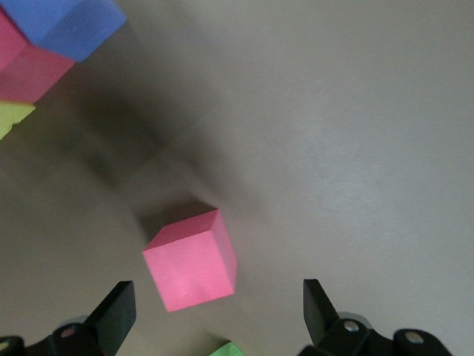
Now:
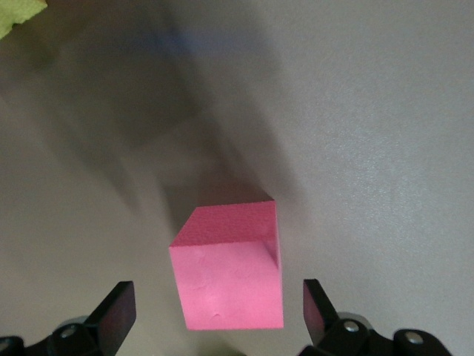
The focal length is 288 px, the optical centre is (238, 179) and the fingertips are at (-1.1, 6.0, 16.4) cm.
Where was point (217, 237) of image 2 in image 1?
[175, 238]
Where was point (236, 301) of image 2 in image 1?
[197, 281]
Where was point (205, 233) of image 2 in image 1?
[167, 237]
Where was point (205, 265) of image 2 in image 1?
[170, 259]
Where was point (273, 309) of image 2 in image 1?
[223, 281]
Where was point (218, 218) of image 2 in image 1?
[177, 228]
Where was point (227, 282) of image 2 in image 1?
[187, 268]
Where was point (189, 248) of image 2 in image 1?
[157, 249]
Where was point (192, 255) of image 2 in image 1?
[160, 253]
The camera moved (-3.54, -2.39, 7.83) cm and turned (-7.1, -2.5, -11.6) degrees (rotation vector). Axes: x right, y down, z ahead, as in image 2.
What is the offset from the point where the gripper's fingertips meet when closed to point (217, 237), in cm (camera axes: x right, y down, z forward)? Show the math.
In image 1: (175, 238)
Lens distortion: small
Corrected for the turn = (175, 238) rotated by (7.1, 2.5, 11.6) degrees = (182, 189)
Parallax in y = 189 - 237 = -48 px
Pixels from centre = 189 - 179 = 10 px
Depth = (focal length * move down - pixels from centre * move ahead) / parallax = (288 * (-2.39) - 10 * 7.83) / (-48) = (-688.32 - 78.3) / (-48) = -766.62 / (-48) = 16.0 cm
Right of the camera = (x - centre x) * depth / focal length = (217 - 238) * 16.0 / 288 = -1.2 cm
Down from the camera = (y - centre y) * depth / focal length = (237 - 179) * 16.0 / 288 = 3.2 cm
From the fingertips = (right, down, depth) - fingertips = (-1.2, 3.2, 16.0) - (-1.1, 6.0, 16.4) = (-0.1, -2.8, -0.4) cm
Would the fingertips close on that exact spot? no
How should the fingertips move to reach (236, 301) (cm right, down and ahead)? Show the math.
In image 1: (197, 281)
Lens distortion: small
Corrected for the turn = (197, 281) rotated by (7.1, 2.5, 11.6) degrees = (195, 234)
Parallax in y = 234 - 301 = -67 px
Pixels from centre = 234 - 179 = 55 px
Depth = (focal length * move down - pixels from centre * move ahead) / parallax = (288 * (-2.39) - 55 * 7.83) / (-67) = (-688.32 - 430.65) / (-67) = -1118.97 / (-67) = 16.7 cm
Right of the camera = (x - centre x) * depth / focal length = (236 - 238) * 16.7 / 288 = -0.1 cm
Down from the camera = (y - centre y) * depth / focal length = (301 - 179) * 16.7 / 288 = 7.1 cm
From the fingertips = (right, down, depth) - fingertips = (-0.1, 7.1, 16.7) - (-1.1, 6.0, 16.4) = (1.0, 1.1, 0.3) cm
Would the fingertips close on that exact spot? maybe
